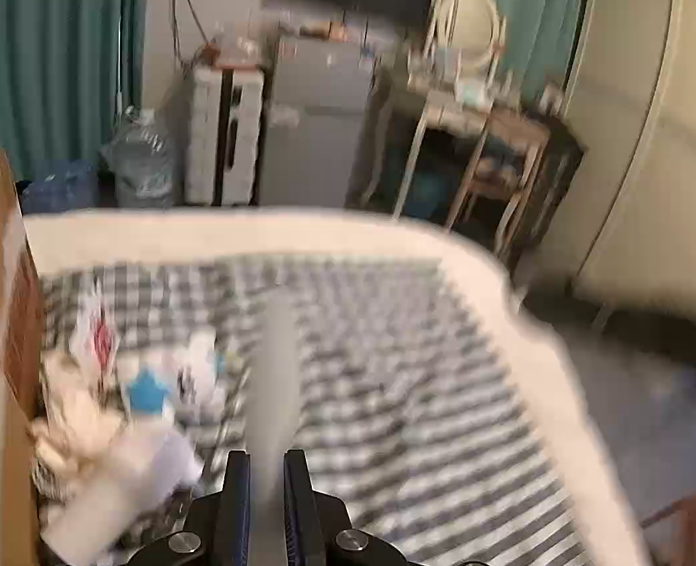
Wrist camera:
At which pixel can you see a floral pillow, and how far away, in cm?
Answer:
Not in view.
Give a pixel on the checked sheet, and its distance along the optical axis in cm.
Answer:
column 411, row 369, 34 cm
